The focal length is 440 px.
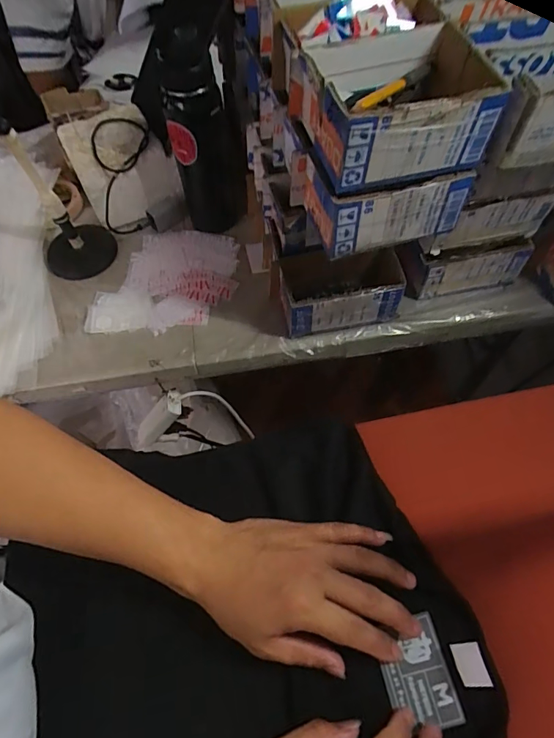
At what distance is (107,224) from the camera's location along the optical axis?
738mm

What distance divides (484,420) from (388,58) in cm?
36.8

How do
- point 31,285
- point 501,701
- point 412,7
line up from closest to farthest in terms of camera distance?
point 501,701, point 412,7, point 31,285

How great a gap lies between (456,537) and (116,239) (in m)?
0.670

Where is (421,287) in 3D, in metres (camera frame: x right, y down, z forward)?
(0.208, -0.117, 0.638)

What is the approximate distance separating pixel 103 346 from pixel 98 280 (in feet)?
0.463

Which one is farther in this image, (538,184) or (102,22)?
(102,22)

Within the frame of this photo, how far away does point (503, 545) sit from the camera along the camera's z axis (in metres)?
0.363

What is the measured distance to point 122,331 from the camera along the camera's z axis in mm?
654

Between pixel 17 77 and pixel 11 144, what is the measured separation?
1803 mm

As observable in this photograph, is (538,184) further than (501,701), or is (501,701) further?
(538,184)

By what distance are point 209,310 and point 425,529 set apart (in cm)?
43.9

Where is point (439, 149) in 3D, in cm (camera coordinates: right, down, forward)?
(14.8, -20.0, 40.4)

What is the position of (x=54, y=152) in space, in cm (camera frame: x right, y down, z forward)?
(-45.7, -44.5, 91.2)

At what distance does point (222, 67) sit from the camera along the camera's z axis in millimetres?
864

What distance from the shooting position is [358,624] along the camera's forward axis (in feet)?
1.014

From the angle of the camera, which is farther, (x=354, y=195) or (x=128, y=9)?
(x=128, y=9)

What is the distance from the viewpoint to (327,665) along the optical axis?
0.312 m

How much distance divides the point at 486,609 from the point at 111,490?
0.299 meters

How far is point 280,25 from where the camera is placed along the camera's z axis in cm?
43.4

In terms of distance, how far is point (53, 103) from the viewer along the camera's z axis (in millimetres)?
836

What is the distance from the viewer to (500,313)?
646 mm

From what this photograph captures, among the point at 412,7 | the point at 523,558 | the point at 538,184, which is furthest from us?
the point at 538,184
